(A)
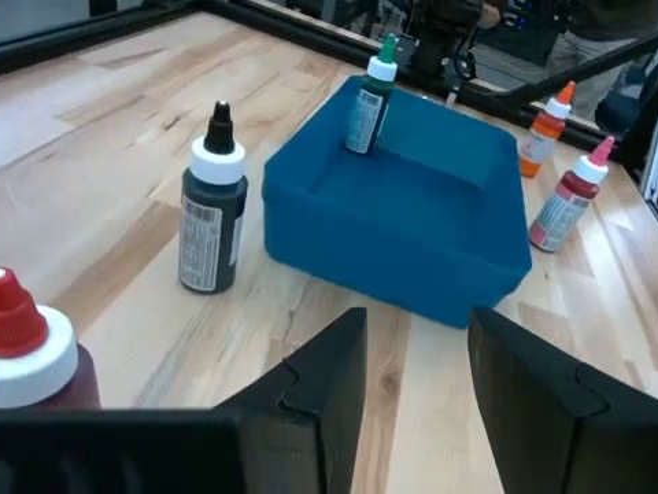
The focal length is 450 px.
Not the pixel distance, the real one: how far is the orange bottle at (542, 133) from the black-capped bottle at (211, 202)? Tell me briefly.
Estimated: 0.435 m.
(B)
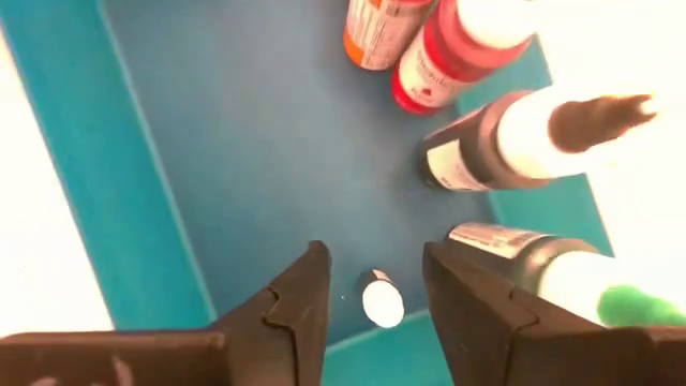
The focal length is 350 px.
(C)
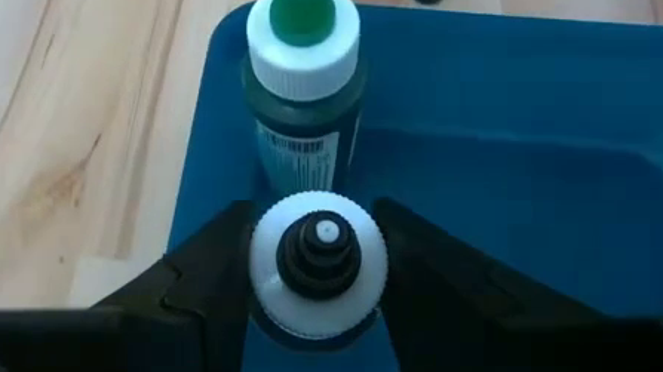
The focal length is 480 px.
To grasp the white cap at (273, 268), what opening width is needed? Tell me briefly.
The white cap at (273, 268): about 0.025 m.
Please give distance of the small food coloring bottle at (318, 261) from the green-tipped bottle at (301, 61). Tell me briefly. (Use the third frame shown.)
Roughly 0.046 m.
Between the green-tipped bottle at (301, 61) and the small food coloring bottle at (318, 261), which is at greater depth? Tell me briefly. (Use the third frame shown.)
That would be the green-tipped bottle.
